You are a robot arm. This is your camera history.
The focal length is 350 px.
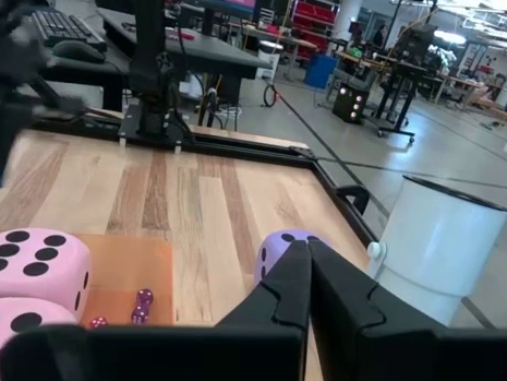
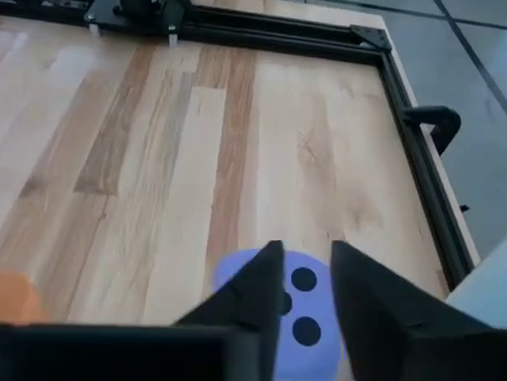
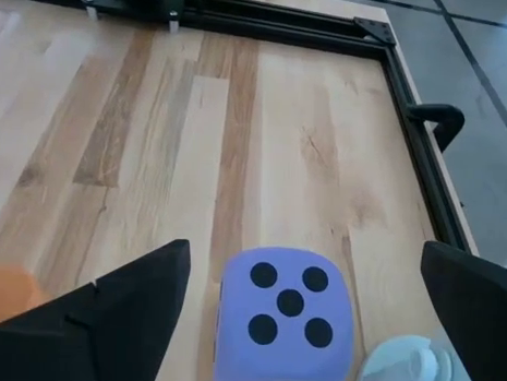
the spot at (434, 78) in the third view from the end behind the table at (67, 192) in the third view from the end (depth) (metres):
3.76
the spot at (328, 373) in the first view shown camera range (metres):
0.08
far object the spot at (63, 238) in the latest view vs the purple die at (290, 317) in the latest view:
spot at (63, 238) in the latest view
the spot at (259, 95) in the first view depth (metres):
5.01
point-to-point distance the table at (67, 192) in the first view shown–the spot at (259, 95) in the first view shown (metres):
4.68
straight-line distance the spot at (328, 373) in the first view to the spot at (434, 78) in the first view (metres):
5.00
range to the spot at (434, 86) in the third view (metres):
2.11
